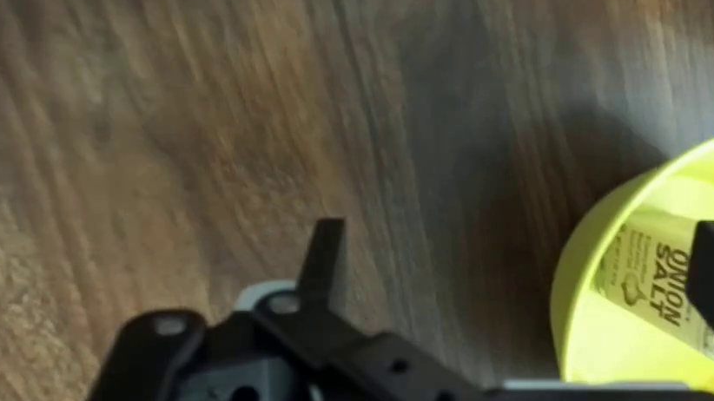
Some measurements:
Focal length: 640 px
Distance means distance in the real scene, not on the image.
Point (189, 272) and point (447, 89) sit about 13.6 centimeters from each other.
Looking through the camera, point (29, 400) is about 26.7 centimeters away.
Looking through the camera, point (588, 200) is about 30.7 centimeters away.
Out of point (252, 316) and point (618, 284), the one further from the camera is point (618, 284).
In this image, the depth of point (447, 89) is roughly 28.0 centimeters.
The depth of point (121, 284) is 26.6 centimeters.
